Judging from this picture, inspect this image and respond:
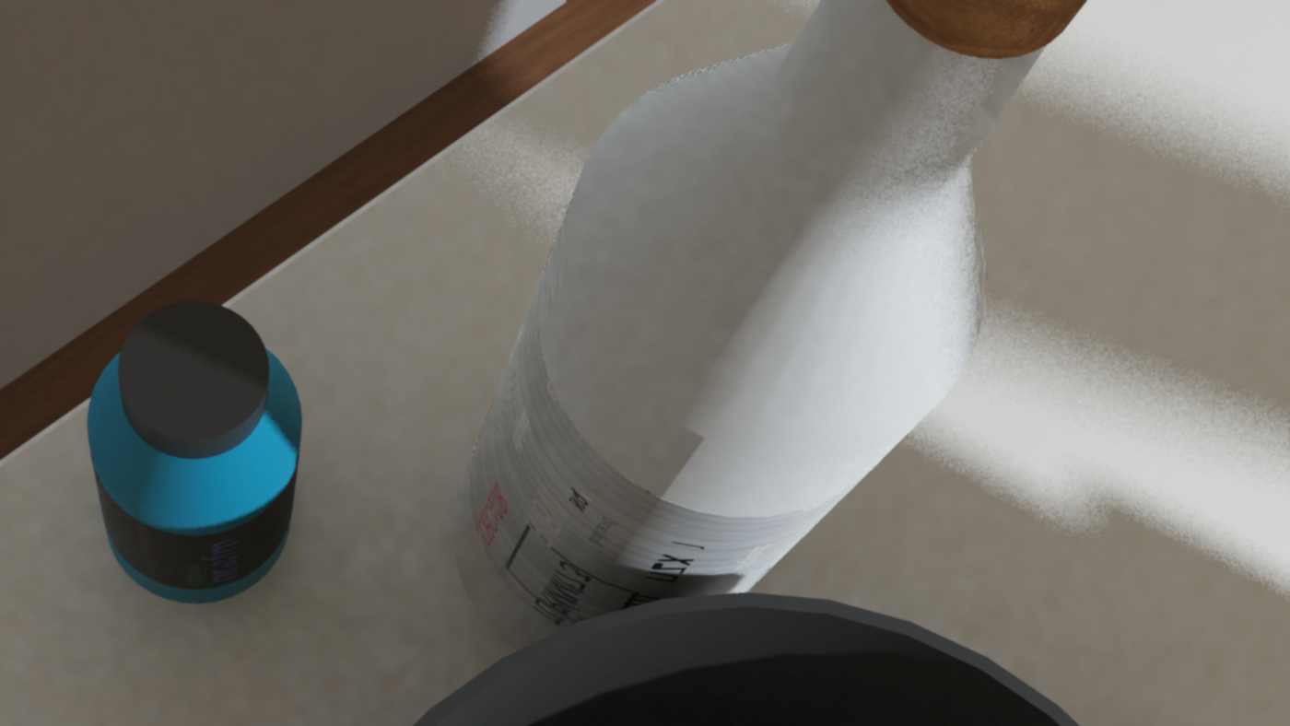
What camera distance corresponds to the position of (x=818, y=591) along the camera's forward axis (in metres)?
0.528

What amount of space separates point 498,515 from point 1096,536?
0.188 m

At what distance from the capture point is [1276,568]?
1.828ft

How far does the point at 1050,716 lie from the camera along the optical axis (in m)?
0.406

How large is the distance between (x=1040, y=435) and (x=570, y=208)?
0.814 feet

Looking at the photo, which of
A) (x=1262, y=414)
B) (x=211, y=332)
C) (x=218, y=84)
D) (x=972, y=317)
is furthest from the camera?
(x=218, y=84)

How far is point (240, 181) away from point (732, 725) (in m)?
0.779

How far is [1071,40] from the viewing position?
23.84 inches

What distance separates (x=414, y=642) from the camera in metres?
0.502

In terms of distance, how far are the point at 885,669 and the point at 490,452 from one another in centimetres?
9.8

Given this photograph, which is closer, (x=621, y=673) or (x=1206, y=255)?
(x=621, y=673)

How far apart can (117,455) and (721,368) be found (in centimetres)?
15.7

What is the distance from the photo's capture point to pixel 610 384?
34.3cm

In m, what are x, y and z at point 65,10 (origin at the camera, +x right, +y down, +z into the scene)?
(-0.257, -0.157, 0.886)

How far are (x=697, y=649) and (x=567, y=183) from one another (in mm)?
169

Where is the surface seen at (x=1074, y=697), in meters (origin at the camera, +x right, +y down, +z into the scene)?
(0.115, 0.089, 0.532)

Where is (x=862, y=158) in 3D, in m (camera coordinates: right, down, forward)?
(0.031, -0.029, 0.284)

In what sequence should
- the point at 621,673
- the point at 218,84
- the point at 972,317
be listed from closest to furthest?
the point at 972,317, the point at 621,673, the point at 218,84

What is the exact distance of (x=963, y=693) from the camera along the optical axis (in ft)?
1.383

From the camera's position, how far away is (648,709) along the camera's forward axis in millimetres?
491

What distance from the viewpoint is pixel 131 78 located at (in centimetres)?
98.7

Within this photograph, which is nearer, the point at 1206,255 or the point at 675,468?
the point at 675,468
